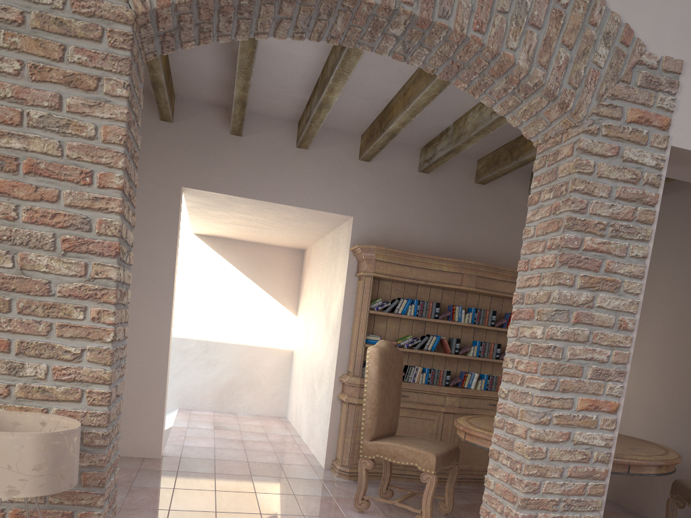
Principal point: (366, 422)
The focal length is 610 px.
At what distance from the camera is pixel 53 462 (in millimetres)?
1955

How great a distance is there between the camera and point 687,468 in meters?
4.88

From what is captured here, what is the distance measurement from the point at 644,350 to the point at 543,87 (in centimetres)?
353

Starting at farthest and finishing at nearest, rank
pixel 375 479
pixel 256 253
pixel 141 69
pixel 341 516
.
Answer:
1. pixel 256 253
2. pixel 375 479
3. pixel 341 516
4. pixel 141 69

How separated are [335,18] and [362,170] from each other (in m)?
2.85

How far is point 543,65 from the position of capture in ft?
8.12

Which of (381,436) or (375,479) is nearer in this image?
(381,436)

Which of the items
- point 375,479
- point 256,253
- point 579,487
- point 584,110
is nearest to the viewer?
point 584,110

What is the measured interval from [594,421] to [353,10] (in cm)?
198

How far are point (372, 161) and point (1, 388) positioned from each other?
3930 mm

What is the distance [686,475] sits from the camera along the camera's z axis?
192 inches

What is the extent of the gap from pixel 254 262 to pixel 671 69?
6022 mm

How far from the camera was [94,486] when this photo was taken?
7.65ft

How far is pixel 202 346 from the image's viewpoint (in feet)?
26.1

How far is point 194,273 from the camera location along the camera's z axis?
25.5 feet

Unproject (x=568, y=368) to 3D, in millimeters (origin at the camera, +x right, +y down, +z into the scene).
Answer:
(903, -240, 2731)

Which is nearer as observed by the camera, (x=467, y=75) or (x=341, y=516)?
(x=467, y=75)

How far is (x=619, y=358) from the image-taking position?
110 inches

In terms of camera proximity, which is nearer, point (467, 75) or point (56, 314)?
point (56, 314)

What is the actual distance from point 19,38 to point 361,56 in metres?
1.78

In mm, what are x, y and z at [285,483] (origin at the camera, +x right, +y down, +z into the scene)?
(-647, 490, 4918)

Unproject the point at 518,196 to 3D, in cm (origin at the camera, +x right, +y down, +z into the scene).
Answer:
(139, -206, 559)

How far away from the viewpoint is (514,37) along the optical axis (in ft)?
7.96
